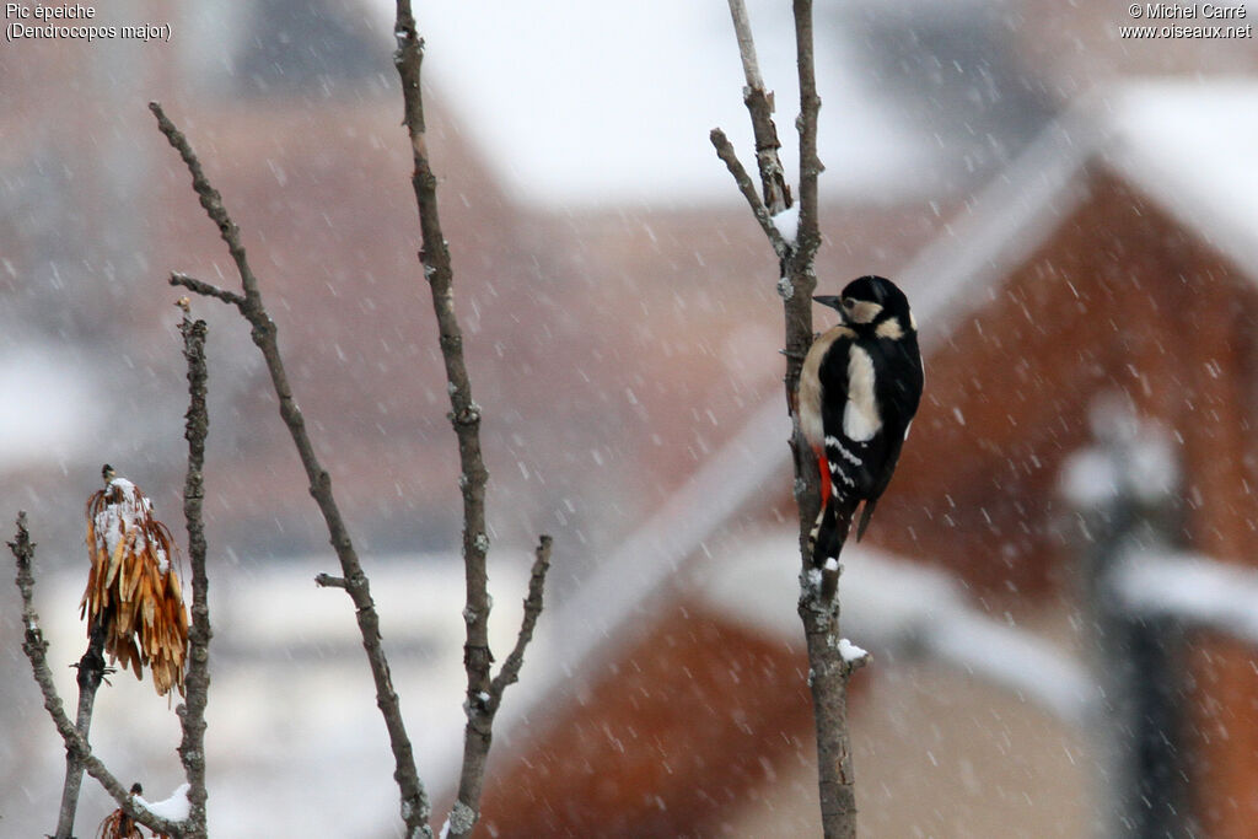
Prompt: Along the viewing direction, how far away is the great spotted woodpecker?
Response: That's 123.4 centimeters.

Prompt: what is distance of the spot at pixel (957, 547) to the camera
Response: About 101.6 centimeters from the camera.

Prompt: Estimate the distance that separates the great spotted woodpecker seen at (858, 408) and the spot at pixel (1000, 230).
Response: I'd say 23.7 centimeters.

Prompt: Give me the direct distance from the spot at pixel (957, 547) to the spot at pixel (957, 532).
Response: Just about 0.9 centimeters.

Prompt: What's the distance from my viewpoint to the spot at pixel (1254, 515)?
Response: I'd estimate 101.9 centimeters.

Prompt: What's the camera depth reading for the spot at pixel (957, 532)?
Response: Depth: 102.1 centimeters.

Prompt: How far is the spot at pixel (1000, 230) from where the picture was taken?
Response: Somewhere near 102.2 centimeters.

